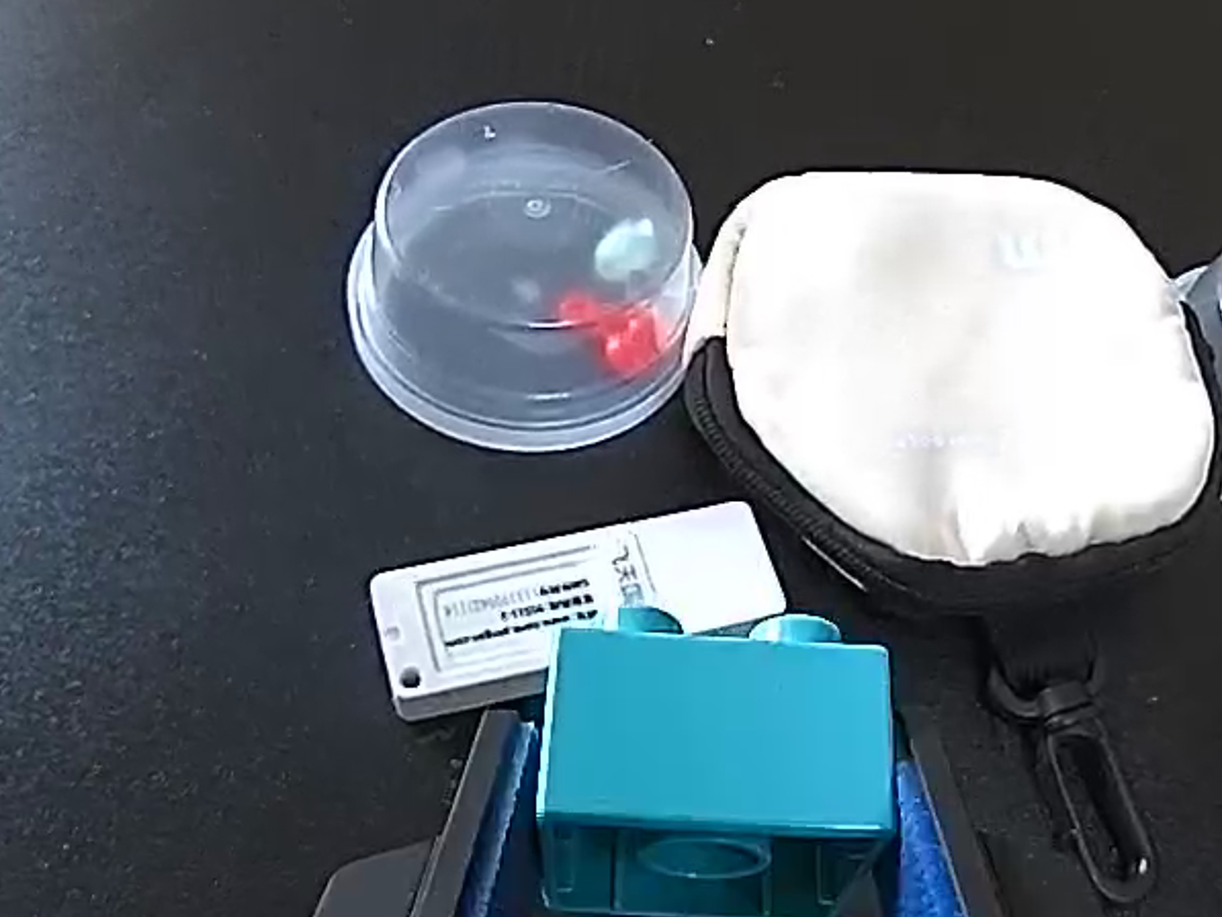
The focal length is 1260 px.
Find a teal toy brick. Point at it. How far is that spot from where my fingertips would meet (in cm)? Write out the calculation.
Where the fingertips would meet: at (702, 779), depth ≈ 13.1 cm
Teal toy brick: at (709, 774), depth ≈ 10.6 cm
Forward = object depth - fingertip depth = 10.6 - 13.1 = -2.5 cm
Right of the fingertips ≈ 0.1 cm
Down from the fingertips ≈ -0.7 cm
Straight-line distance = √(forward² + right² + down²) = √((-2.5)² + 0.1² + (-0.7)²) = 2.6 cm
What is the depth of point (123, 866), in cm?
15.0
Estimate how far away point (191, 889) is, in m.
0.150
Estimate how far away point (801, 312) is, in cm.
19.3
